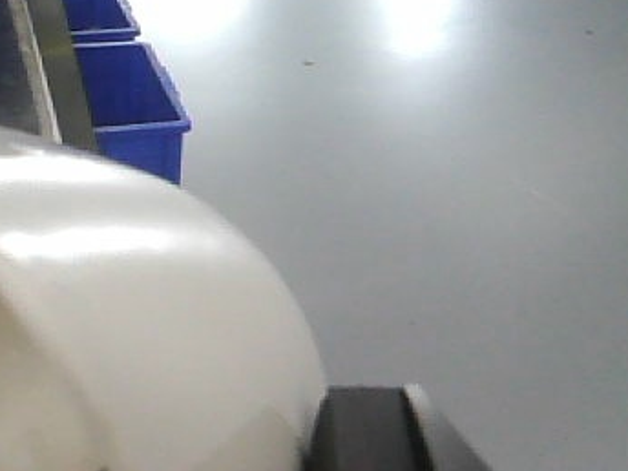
Q: Estimate how far from the lens pixel 214,33 is.
A: 2.54 m.
Q: How far into the scene is pixel 316,141, counting from the camera?
A: 2.05 m.
Q: Relative to the camera, is pixel 256,294 nearer than pixel 530,13?
A: Yes.
Q: Camera distance of pixel 482,212?
A: 1.79 m.
Q: How far off is pixel 568,366 from whoever took this picture?
A: 1.46 m.
